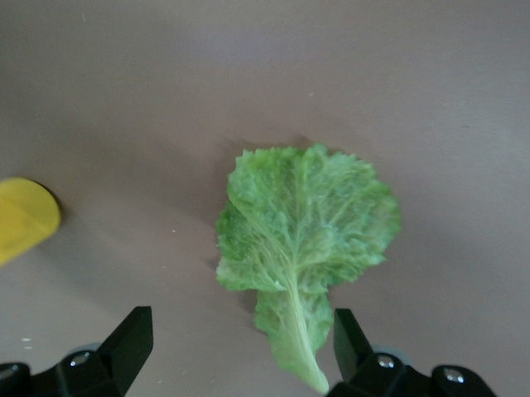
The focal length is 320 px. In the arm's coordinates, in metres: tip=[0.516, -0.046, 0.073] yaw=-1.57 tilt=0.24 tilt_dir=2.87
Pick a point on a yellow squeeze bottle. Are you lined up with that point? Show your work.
Yellow squeeze bottle: pixel (30, 214)
Where the gripper would land: (255, 262)
Gap right in the picture ≈ -0.141 m
Gap up in the picture ≈ 0.037 m
Picture right, in the arm's axes = (cos(yaw), sin(yaw)) = (cos(-1.57), sin(-1.57)) = (0.001, -1.000)
Picture up, in the arm's axes = (-sin(yaw), cos(yaw)) = (1.000, 0.001)
Move = gap right × picture right + gap up × picture up = -0.141 × (0.001, -1.000) + 0.037 × (1.000, 0.001) = (0.037, 0.141) m
New position = tip + move = (0.516, -0.046) + (0.037, 0.141) = (0.553, 0.095) m
Distance to move = √(0.037² + 0.141²) = 0.146 m
Lined up (within 0.02 m)? 0.146 ≥ 0.02, so no
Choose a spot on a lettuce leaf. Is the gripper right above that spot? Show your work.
Lettuce leaf: pixel (310, 218)
Where the gripper would land: (255, 262)
Gap right in the picture ≈ 0.035 m
Gap up in the picture ≈ 0.033 m
Picture right, in the arm's axes = (cos(yaw), sin(yaw)) = (cos(-1.57), sin(-1.57)) = (0.001, -1.000)
Picture up, in the arm's axes = (-sin(yaw), cos(yaw)) = (1.000, 0.001)
Move = gap right × picture right + gap up × picture up = 0.035 × (0.001, -1.000) + 0.033 × (1.000, 0.001) = (0.033, -0.035) m
New position = tip + move = (0.516, -0.046) + (0.033, -0.035) = (0.549, -0.081) m
Distance to move = √(0.033² + (-0.035)²) = 0.048 m
Lined up (within 0.02 m)? 0.048 ≥ 0.02, so no
